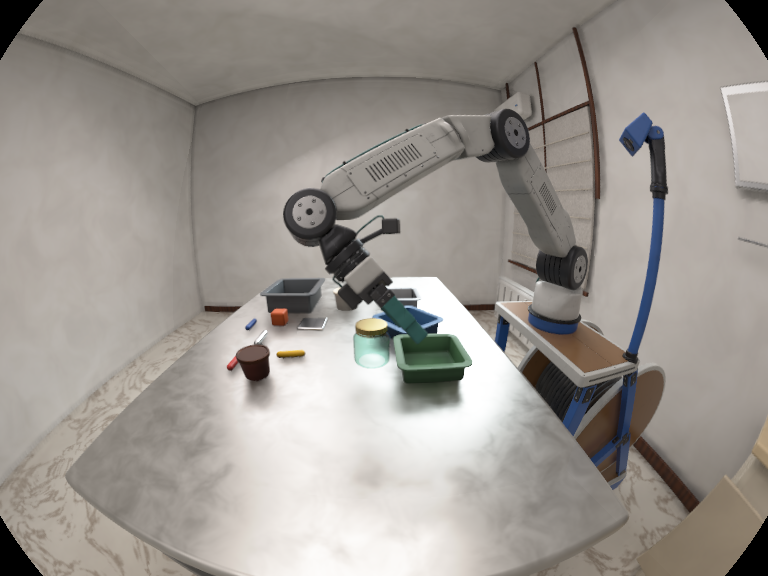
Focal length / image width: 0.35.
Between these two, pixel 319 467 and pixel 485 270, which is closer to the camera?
pixel 319 467

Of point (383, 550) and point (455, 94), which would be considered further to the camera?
point (455, 94)

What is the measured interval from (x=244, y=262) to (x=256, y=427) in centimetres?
297.3

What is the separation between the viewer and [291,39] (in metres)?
1.53

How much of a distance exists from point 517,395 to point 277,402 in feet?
1.66

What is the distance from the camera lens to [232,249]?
9.494ft

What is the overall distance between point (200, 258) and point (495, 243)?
145.58 inches

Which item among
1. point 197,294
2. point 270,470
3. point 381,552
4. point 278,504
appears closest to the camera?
point 381,552

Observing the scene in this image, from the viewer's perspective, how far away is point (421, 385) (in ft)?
1.84

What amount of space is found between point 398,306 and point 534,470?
0.34 meters

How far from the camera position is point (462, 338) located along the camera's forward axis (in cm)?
77.9

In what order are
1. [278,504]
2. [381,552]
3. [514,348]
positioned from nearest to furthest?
[381,552] < [278,504] < [514,348]

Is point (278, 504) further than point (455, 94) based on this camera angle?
No

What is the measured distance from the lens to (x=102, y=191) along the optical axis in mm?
1280

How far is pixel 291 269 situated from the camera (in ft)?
9.82

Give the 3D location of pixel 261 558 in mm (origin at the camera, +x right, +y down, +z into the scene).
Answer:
(-146, 323, 179)

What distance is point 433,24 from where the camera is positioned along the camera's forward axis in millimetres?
1398

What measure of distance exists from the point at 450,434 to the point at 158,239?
3.19 m

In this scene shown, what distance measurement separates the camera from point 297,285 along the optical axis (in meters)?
1.17

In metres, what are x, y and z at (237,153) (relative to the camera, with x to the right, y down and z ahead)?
(-1.732, -1.590, 2.580)

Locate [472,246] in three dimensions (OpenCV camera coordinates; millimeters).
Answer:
(1030, -483, 2992)

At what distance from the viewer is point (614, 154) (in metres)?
1.13

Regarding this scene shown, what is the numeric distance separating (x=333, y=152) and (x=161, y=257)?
2.25 m
